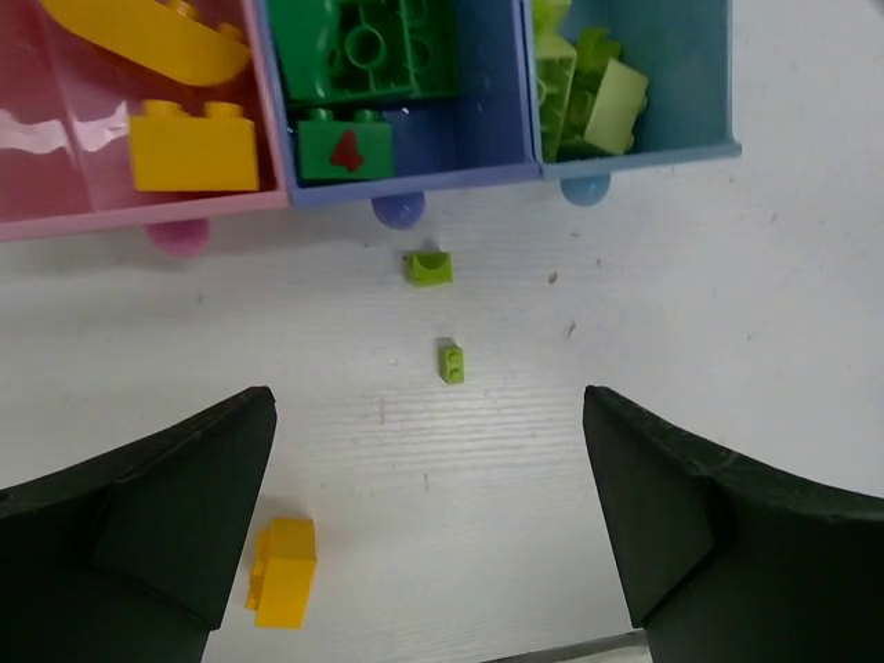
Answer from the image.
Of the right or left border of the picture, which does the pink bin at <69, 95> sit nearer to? left
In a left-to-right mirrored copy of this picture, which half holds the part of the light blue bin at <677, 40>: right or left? left
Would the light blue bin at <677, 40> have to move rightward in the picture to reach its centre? no
